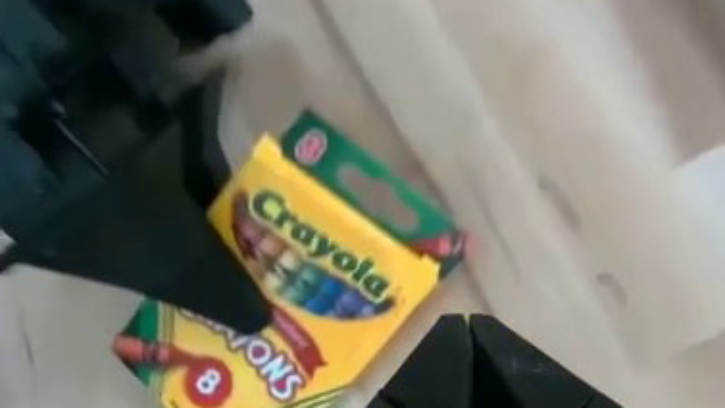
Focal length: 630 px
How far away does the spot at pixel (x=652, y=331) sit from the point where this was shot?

19.4 centimeters

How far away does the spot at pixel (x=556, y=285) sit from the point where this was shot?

20.8 centimeters

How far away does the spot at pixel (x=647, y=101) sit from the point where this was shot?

21.7 centimeters

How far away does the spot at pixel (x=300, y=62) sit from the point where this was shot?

26.4 centimeters

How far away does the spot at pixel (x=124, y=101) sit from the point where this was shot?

18.3 centimeters

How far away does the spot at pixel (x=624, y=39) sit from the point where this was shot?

22.7 centimeters

